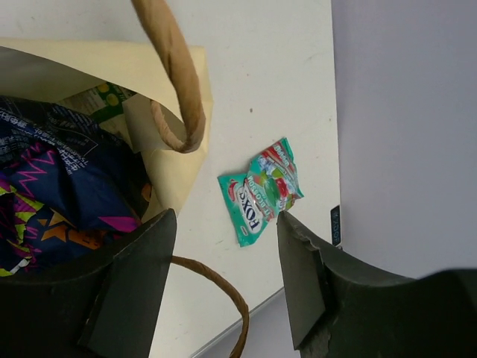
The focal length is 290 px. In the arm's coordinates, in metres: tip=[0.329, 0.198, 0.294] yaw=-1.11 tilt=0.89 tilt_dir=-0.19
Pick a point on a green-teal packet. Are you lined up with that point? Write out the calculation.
Green-teal packet: at (257, 194)
Where the gripper would land if it went straight down: (181, 194)
Gap right in the picture: about 0.235 m
Gap up in the picture: about -0.078 m
Picture right, in the arm's axes = (cos(yaw), sin(yaw)) = (cos(-1.11), sin(-1.11)) = (0.445, -0.896)
Picture up, in the arm's axes = (-sin(yaw), cos(yaw)) = (0.896, 0.445)
Move = gap right * picture right + gap up * picture up = 0.235 * (0.445, -0.896) + (-0.078) * (0.896, 0.445) = (0.035, -0.245) m
Target = tip + move = (0.329, 0.198) + (0.035, -0.245) = (0.364, -0.047) m
Length of the move = sqrt(0.035^2 + (-0.245)^2) = 0.247 m
Lined up (within 0.02 m)? 0.247 >= 0.02, so no
